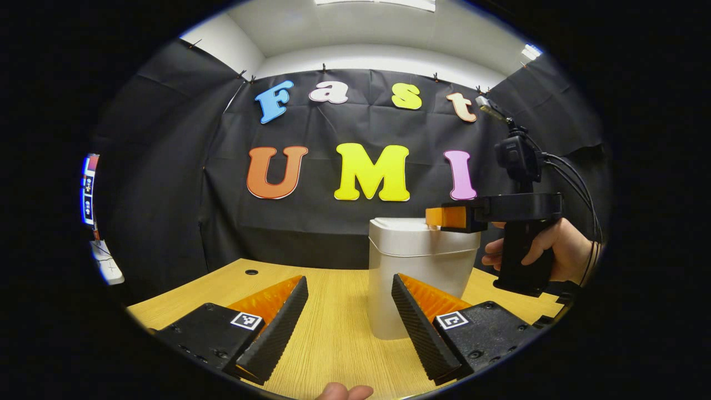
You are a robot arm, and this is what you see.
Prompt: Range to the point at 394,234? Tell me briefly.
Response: The point at 394,234 sits 251 millimeters from the camera.

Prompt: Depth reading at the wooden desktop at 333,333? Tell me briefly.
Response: Measured from the camera, the wooden desktop at 333,333 is 287 millimeters away.

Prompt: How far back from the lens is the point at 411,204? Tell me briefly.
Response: From the lens, the point at 411,204 is about 815 millimeters away.

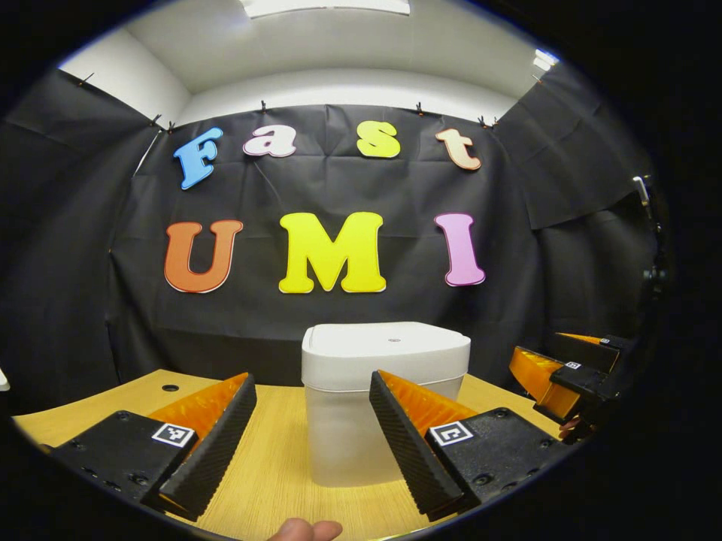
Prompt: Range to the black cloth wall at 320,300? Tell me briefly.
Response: The black cloth wall at 320,300 sits 754 millimeters from the camera.

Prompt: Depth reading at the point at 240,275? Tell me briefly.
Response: Measured from the camera, the point at 240,275 is 718 millimeters away.

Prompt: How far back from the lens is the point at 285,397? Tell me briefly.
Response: From the lens, the point at 285,397 is about 547 millimeters away.

